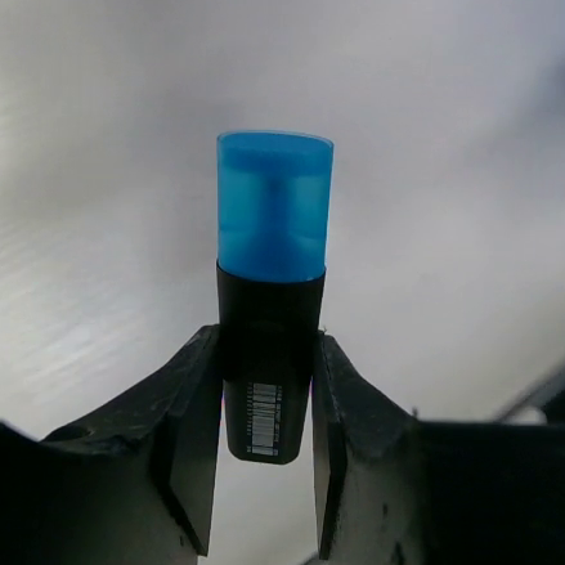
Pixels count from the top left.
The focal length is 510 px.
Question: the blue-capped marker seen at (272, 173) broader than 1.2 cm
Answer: yes

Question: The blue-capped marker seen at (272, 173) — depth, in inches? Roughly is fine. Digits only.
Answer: 4

